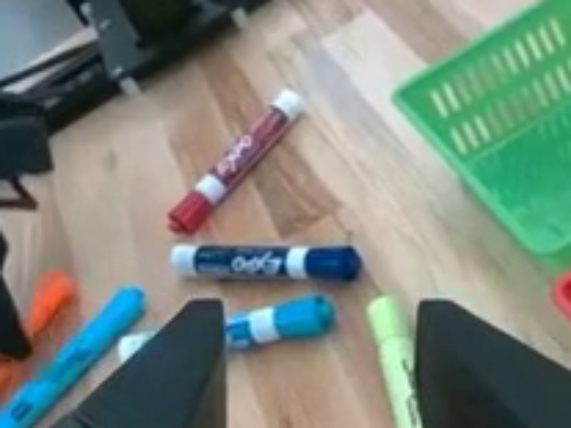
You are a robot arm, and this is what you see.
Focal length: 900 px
Distance of the spot at (437, 401) from the lens?
=> 9.7 centimetres
Which of these two is further from the camera: the spot at (271, 294), the spot at (219, 70)?
=> the spot at (219, 70)
depth from camera for the spot at (260, 321)
=> 45.0 centimetres
Depth of the spot at (119, 208) from the viewer?
=> 61.2 centimetres
Give me the range from the camera to the spot at (224, 37).
=> 72.7 centimetres
Judging from the image, how far is the spot at (142, 164) from the spot at (224, 37)?
=> 14.8 centimetres
Camera distance of the spot at (142, 164)?
=> 64.2 centimetres
